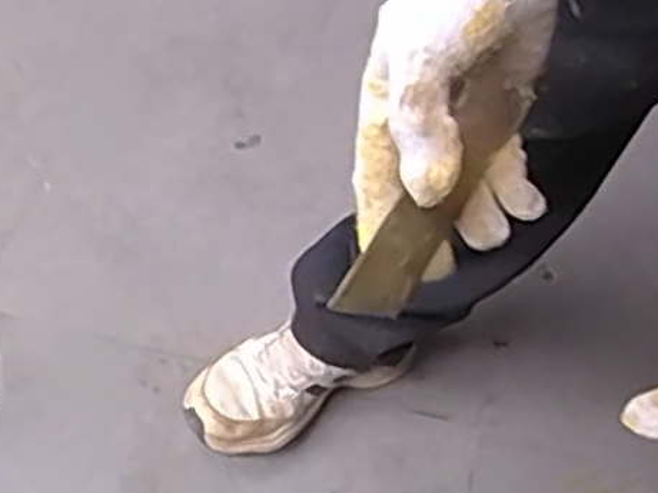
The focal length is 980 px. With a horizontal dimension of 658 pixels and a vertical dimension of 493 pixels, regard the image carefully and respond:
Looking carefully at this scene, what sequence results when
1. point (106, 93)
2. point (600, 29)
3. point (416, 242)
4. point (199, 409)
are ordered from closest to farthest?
1. point (416, 242)
2. point (600, 29)
3. point (199, 409)
4. point (106, 93)

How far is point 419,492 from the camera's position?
1000 millimetres

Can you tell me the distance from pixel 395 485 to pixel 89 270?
0.438 m

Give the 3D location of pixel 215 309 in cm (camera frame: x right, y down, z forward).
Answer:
(-13.0, 7.3, 112.4)

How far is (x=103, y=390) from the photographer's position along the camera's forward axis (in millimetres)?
1070

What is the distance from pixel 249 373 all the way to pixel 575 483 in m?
0.358

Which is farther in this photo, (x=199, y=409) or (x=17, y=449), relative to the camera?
(x=17, y=449)

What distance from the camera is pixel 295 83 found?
1.275 m

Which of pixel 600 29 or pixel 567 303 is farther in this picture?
pixel 567 303

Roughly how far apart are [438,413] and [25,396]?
1.483ft

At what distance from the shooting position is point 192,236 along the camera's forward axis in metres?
1.174

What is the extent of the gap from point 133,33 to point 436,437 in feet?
2.254

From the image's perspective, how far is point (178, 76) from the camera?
1305 mm

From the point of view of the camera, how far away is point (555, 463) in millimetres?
1014

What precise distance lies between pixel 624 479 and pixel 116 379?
0.557 meters

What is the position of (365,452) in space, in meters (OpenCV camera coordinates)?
(0.039, 0.220, 1.026)

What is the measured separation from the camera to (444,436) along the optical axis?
1.037 meters

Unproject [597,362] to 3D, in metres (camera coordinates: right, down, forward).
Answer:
(0.305, 0.132, 1.097)

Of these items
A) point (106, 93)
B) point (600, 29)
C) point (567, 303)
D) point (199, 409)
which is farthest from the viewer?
point (106, 93)

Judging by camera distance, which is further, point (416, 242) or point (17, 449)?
point (17, 449)

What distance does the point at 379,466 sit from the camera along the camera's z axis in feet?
3.342

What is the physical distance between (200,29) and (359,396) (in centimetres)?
57.2

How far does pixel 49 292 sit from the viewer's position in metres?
1.136
